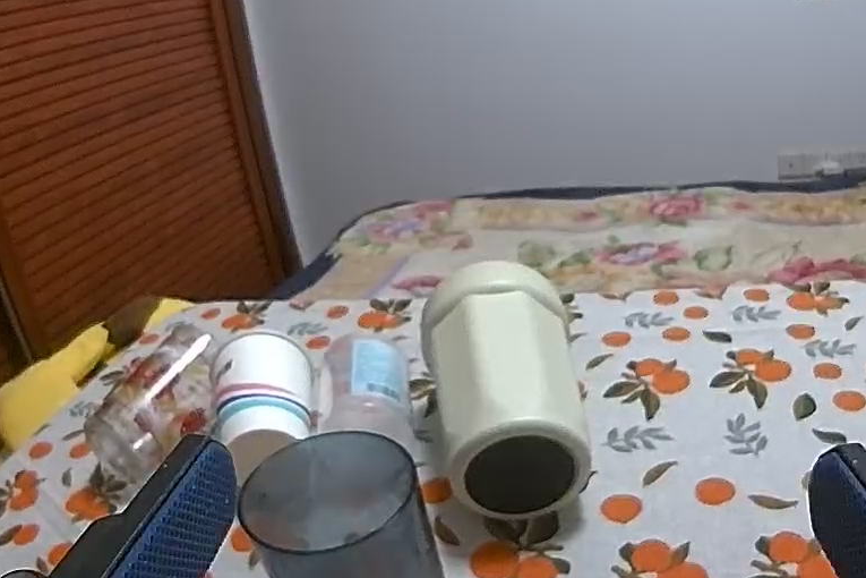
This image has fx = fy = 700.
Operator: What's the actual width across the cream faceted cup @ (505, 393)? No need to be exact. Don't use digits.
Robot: seventy-five millimetres
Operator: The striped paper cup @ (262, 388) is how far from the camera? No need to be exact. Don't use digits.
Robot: three hundred seventy-six millimetres
